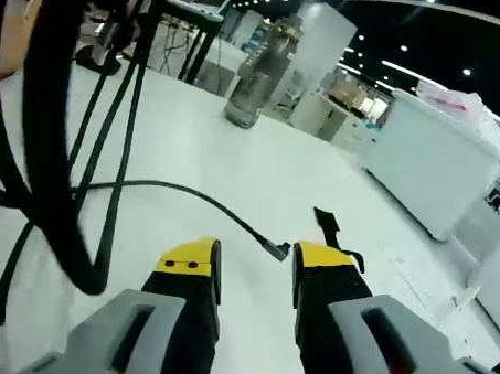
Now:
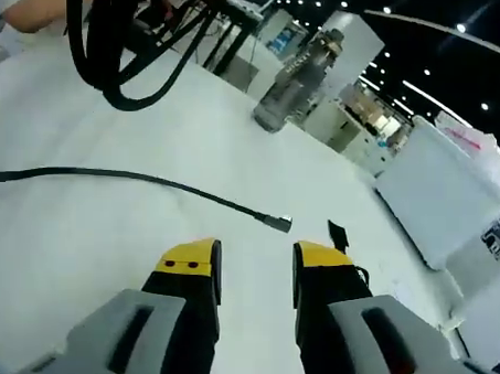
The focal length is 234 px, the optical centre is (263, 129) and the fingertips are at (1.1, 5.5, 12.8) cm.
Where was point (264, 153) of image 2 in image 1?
[240, 151]
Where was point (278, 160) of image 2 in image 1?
[254, 155]
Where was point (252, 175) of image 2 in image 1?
[226, 173]
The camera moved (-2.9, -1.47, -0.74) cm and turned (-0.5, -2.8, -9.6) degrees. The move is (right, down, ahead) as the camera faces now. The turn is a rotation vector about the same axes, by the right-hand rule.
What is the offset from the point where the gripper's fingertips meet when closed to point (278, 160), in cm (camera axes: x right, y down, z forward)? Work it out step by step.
Match in image 1: (254, 155)
Lens distortion: small
Corrected for the turn = (254, 155) rotated by (0.5, 2.8, 9.6) degrees = (261, 152)
Shift in x = 261 - 278 = -17 px
Pixels from centre = 261 - 263 = -2 px
Depth = (focal length × move right - pixels from centre × move ahead) / shift = (234 × (-2.9) - (-2) × (-0.74)) / (-17) = (-678.6 - 1.48) / (-17) = -680.08 / (-17) = 40.0 cm
Right of the camera = (x - centre x) × depth / focal length = (278 - 263) × 40.0 / 234 = 2.6 cm
Down from the camera = (y - centre y) × depth / focal length = (160 - 129) × 40.0 / 234 = 5.3 cm
Offset = (right, down, depth) - fingertips = (2.6, 5.3, 40.0) - (1.1, 5.5, 12.8) = (1.5, -0.2, 27.2) cm
Is that point where the fingertips would close? no
